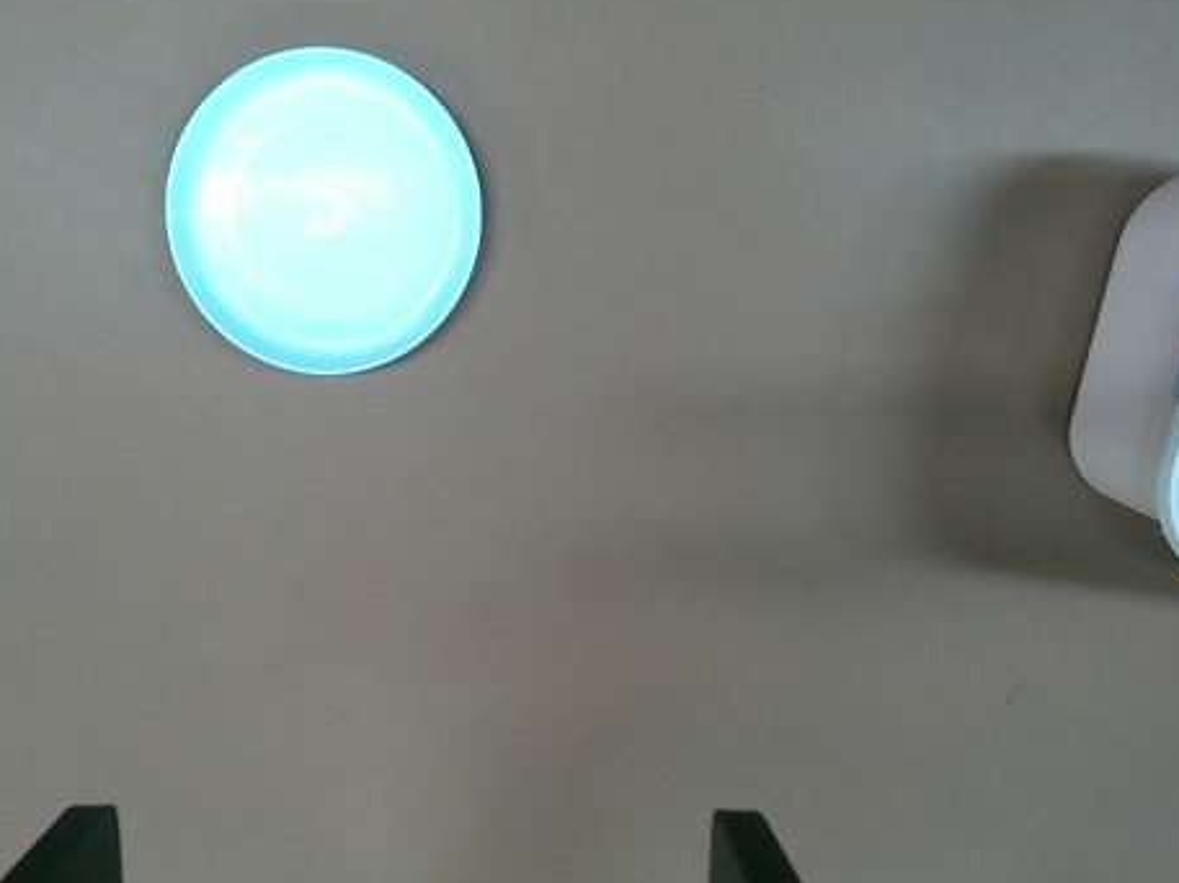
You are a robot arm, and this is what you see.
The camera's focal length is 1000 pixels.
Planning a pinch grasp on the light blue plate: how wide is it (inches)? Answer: 7.3 inches
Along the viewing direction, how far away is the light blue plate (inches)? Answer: 23.2 inches
